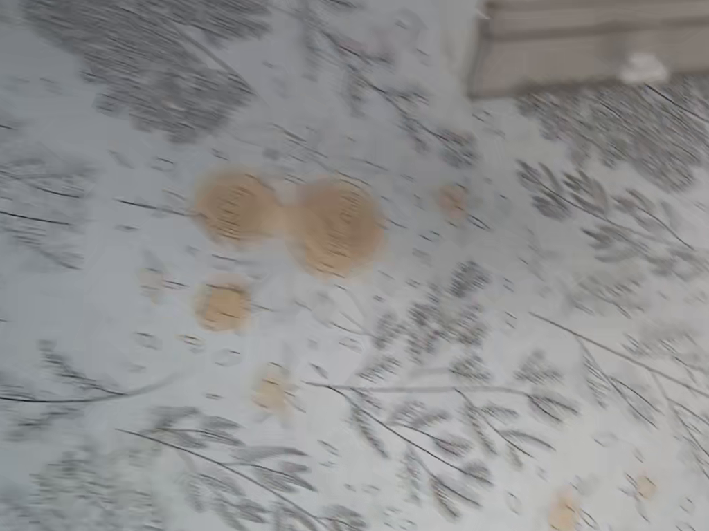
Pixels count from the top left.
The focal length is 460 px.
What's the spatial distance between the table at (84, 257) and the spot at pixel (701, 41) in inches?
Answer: around 10.4 inches
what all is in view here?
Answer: leaf-patterned surface, tan blobs, grey-beige ridged object
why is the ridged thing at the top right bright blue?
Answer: It isn't blue, it's a greyish beige.
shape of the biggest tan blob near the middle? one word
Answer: round
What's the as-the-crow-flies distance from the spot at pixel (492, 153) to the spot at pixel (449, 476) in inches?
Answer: around 5.3 inches
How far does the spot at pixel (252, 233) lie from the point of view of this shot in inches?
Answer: around 8.3 inches
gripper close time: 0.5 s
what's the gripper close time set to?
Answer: 0.5 s
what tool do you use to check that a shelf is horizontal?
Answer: a spirit level
